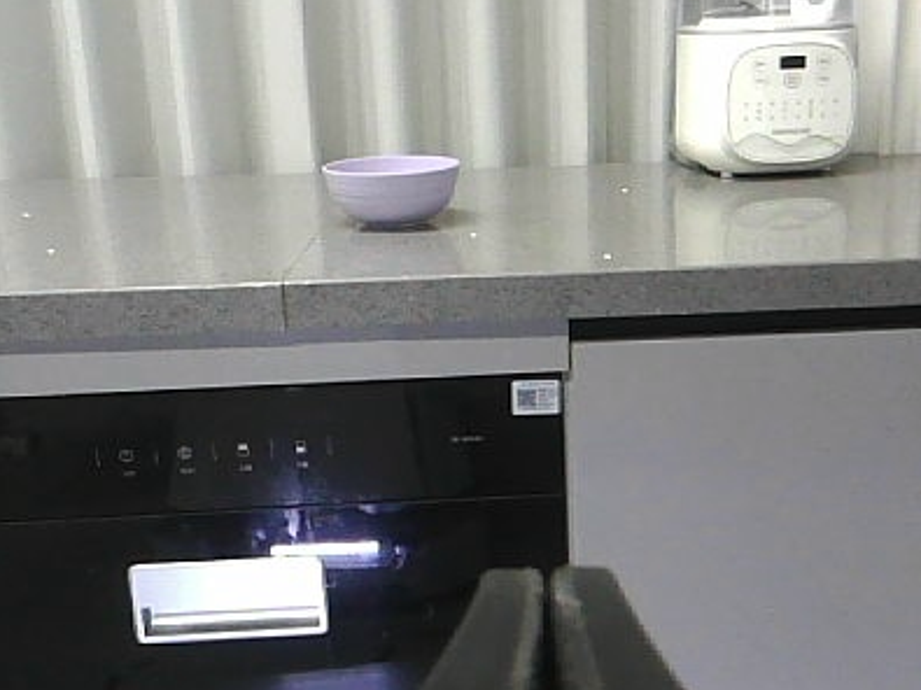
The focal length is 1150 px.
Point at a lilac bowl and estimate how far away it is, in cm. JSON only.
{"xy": [397, 192], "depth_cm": 109.2}
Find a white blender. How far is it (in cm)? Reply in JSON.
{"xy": [765, 40], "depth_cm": 131.4}
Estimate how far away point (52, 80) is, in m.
1.545
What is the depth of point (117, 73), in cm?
152.4
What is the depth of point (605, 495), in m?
1.009
